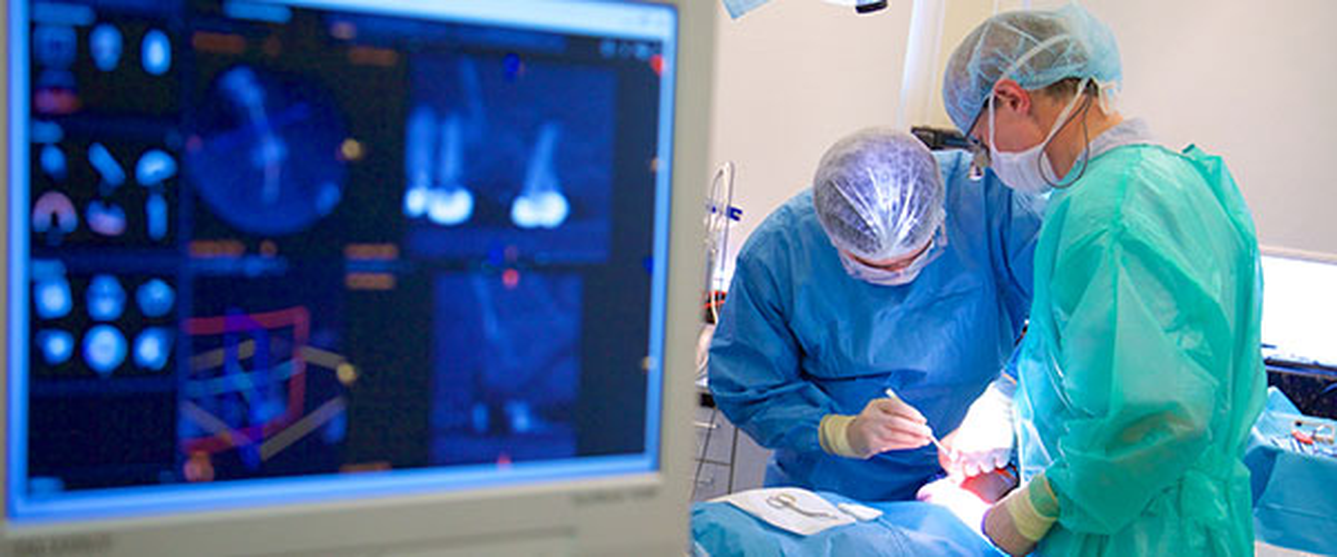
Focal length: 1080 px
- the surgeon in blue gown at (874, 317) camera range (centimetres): 177.2
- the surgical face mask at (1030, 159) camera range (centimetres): 160.1
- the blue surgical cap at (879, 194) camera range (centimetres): 162.6
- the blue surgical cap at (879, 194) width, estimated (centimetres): 20.1
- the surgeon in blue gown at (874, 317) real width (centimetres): 49.9
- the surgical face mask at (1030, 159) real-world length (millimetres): 197
